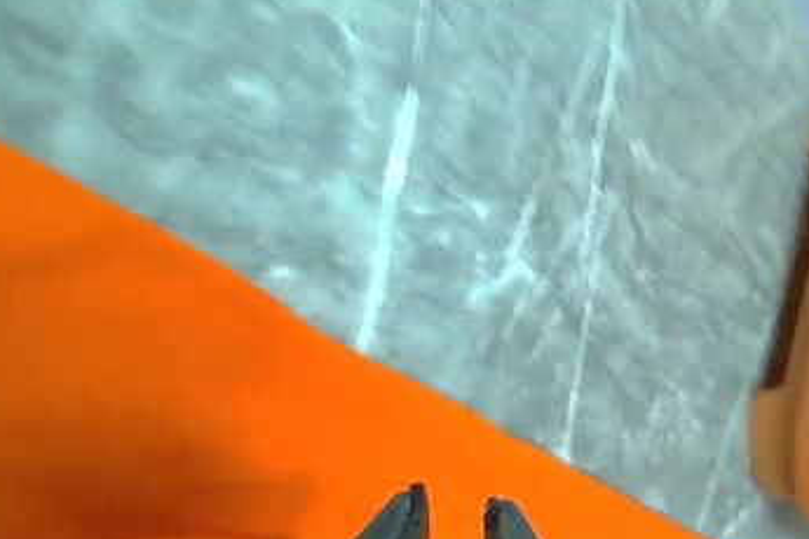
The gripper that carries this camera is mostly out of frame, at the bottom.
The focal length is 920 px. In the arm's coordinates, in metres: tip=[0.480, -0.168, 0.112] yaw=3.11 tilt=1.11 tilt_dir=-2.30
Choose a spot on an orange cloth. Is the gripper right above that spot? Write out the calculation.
Orange cloth: at (38, 437)
Where the gripper would land: (158, 453)
Error right in the picture ≈ -0.026 m
Error up in the picture ≈ 0.006 m
Picture right, in the arm's axes = (cos(yaw), sin(yaw)) = (cos(3.11), sin(3.11)) = (-1.000, 0.032)
Picture up, in the arm's axes = (-sin(yaw), cos(yaw)) = (-0.032, -1.000)
Move = error right × picture right + error up × picture up = -0.026 × (-1.000, 0.032) + 0.006 × (-0.032, -1.000) = (0.026, -0.007) m
Target = tip + move = (0.480, -0.168) + (0.026, -0.007) = (0.506, -0.175) m
Length of the move = √(0.026² + (-0.007)²) = 0.027 m
Lined up (within 0.02 m)? 0.027 ≥ 0.02, so no
